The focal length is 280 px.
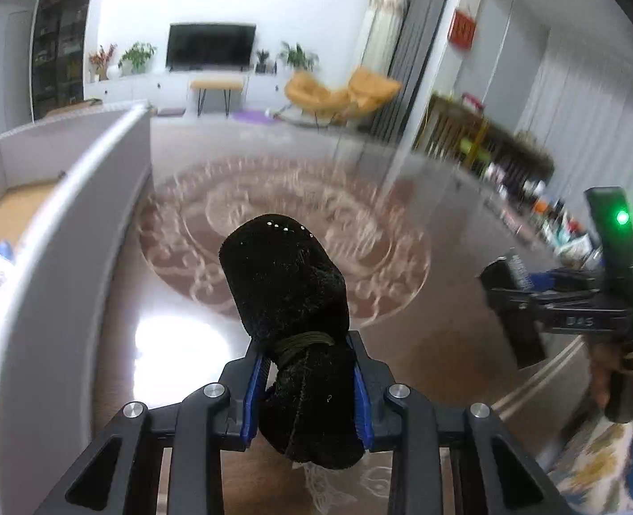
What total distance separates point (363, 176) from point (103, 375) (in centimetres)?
45.7

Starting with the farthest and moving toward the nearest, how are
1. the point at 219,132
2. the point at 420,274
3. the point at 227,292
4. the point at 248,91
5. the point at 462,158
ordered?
the point at 248,91 > the point at 462,158 > the point at 219,132 > the point at 420,274 > the point at 227,292

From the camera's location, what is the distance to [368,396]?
0.250 feet

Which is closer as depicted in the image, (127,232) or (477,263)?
(127,232)

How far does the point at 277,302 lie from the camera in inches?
4.17

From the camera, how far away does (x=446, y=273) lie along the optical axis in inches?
12.28

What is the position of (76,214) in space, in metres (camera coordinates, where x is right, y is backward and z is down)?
(-0.151, -0.123, -0.030)

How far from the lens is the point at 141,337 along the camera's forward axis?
0.165m

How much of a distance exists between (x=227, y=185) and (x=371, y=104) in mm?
2076

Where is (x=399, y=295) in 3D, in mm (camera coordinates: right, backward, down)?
(82, -263, 37)

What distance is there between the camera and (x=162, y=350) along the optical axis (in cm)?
16.3

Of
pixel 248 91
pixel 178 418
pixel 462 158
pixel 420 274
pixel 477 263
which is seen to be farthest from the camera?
pixel 248 91

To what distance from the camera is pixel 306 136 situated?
1.830ft

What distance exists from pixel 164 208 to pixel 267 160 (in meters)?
0.200

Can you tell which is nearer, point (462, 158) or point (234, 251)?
point (234, 251)

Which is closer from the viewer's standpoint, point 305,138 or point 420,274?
point 420,274

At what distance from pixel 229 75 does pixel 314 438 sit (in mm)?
2912

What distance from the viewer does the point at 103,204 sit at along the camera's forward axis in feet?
0.563

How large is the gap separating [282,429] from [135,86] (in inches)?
122.66

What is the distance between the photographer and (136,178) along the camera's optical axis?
0.875ft

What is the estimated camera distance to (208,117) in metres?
2.151

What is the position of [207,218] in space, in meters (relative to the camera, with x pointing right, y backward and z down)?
(-0.117, -0.280, -0.043)

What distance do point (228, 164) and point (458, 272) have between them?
0.358 m
